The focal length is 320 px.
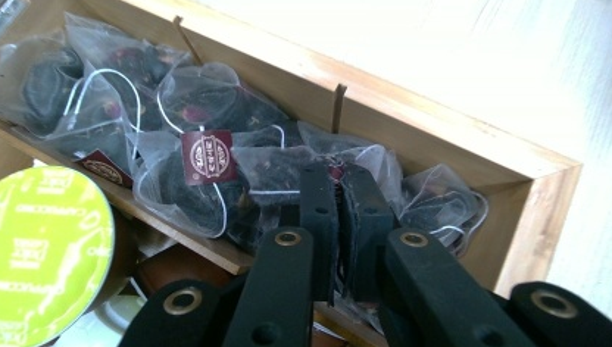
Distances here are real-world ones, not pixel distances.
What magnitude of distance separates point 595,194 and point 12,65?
28.8 cm

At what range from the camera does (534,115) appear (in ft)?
0.609

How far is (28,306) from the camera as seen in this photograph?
88 mm

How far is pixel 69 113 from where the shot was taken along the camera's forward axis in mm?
133

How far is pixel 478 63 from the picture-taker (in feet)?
0.644

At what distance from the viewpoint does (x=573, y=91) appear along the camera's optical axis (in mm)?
188

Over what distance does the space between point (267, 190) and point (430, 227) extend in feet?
0.210

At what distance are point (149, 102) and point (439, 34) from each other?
176 mm

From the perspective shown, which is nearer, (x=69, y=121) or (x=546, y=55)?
(x=69, y=121)

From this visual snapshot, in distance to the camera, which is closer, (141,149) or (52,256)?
(52,256)

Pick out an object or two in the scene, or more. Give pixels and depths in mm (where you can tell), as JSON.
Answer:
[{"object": "white string", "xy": [222, 203]}, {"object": "lime-green foil lid", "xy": [44, 252], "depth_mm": 92}]

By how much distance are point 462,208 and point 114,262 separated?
0.393ft

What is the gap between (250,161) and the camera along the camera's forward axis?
0.418 feet

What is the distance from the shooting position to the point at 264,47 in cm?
11.9

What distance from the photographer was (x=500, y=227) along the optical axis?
0.105 metres

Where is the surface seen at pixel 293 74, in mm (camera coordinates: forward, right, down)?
(115, -5, -36)

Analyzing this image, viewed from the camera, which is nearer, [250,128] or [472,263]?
[472,263]

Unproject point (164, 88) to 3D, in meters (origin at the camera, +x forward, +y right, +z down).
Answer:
(0.131, -0.058, -0.035)
